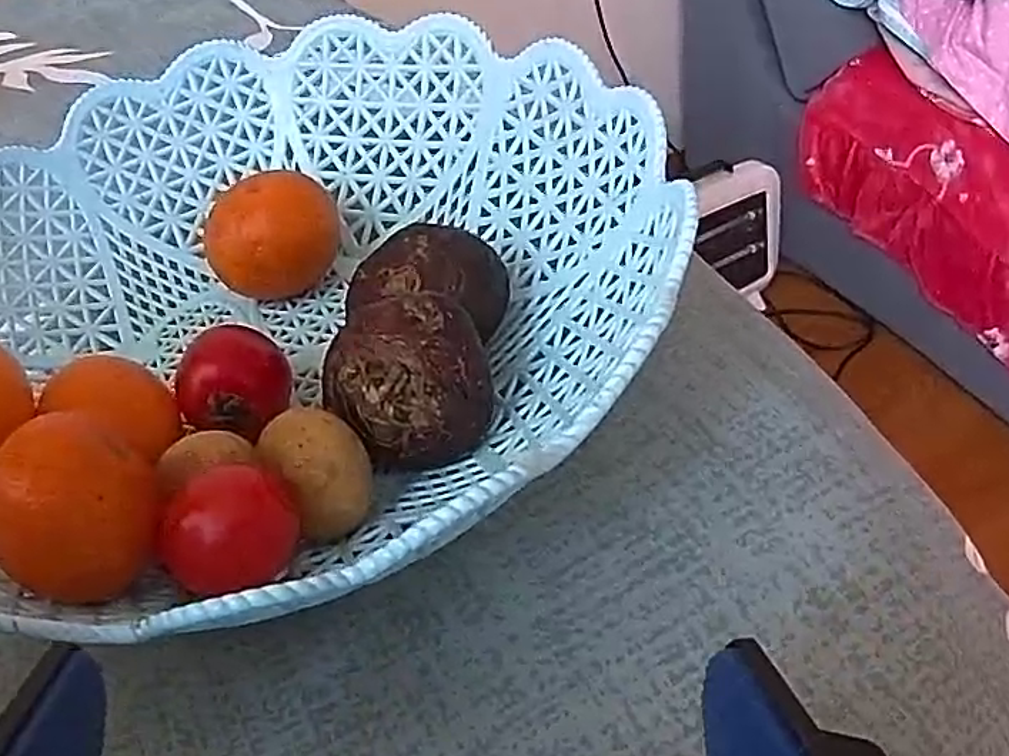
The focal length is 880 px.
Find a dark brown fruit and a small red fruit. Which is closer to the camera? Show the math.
Dark brown fruit: pixel (408, 378), depth ≈ 18.2 cm
Small red fruit: pixel (227, 532), depth ≈ 16.0 cm
Depths: 16.0 < 18.2
Answer: small red fruit
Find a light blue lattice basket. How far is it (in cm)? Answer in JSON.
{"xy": [67, 248], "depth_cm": 26.2}
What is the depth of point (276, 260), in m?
0.237
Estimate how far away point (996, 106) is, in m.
0.920
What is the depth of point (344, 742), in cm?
15.7
